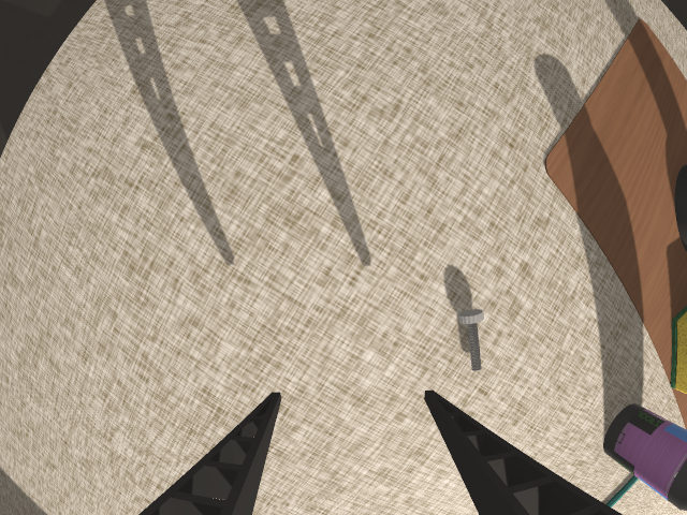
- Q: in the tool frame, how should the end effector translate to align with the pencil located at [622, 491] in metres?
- 0.273 m to the right; 0.170 m down
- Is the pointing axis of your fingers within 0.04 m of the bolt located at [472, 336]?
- Nope
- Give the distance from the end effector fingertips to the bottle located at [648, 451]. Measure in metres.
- 0.230 m
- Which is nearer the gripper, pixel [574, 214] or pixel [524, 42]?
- Pixel [574, 214]
